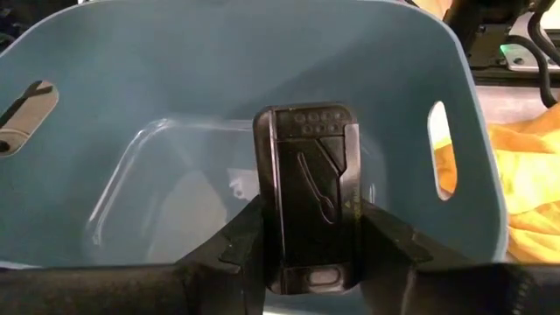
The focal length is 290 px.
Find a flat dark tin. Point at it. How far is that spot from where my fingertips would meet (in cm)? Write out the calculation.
Where the fingertips would meet: pixel (311, 207), depth ≈ 10.9 cm
Flat dark tin: pixel (305, 183), depth ≈ 8.2 cm
Forward = object depth - fingertip depth = 8.2 - 10.9 = -2.7 cm
Right of the fingertips ≈ -0.4 cm
Down from the fingertips ≈ -1.1 cm
Straight-line distance = sqrt(forward^2 + right^2 + down^2) = sqrt((-2.7)^2 + (-0.4)^2 + (-1.1)^2) = 2.9 cm
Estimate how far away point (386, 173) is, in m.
0.246
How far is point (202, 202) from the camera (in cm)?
25.0
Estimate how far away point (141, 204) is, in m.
0.255
